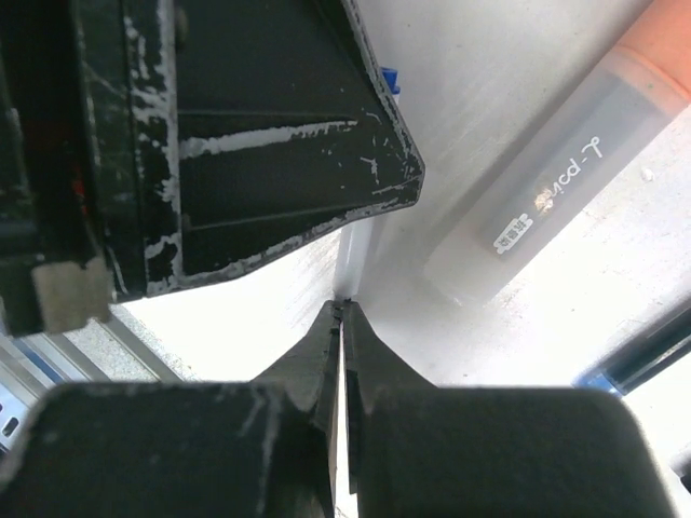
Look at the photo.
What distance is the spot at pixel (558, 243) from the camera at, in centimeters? Around 13.1 centimeters
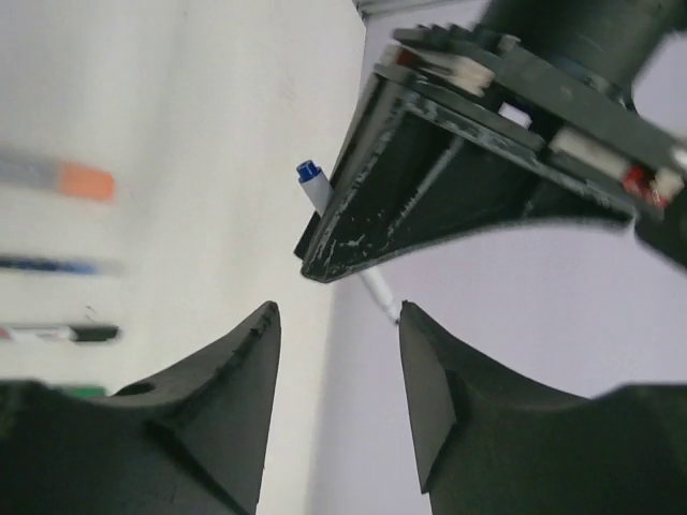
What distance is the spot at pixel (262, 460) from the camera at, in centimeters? Around 12.1 centimeters
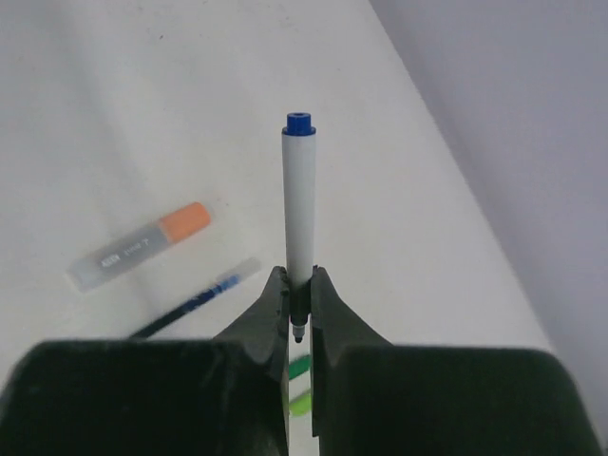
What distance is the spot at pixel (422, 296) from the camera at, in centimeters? Around 48.5 centimeters
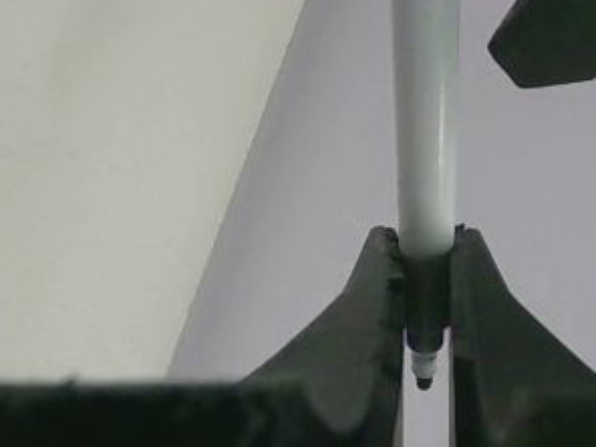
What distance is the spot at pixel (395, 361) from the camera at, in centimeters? Around 8.6 centimeters
